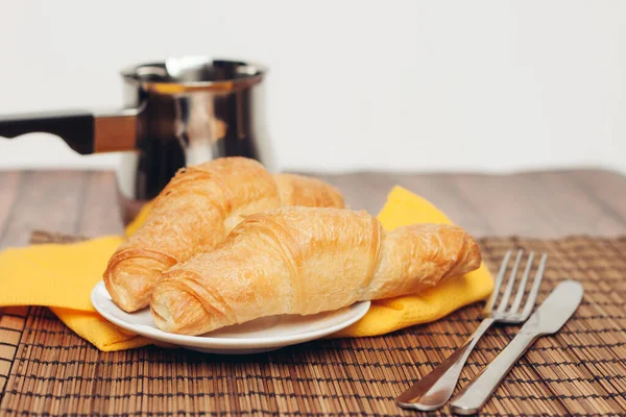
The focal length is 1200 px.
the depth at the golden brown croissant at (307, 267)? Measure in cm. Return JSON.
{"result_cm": 62.5}

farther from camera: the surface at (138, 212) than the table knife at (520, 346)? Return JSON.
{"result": true}

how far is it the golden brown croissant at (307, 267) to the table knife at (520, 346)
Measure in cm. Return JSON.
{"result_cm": 12.9}

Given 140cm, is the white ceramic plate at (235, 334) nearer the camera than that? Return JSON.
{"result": true}

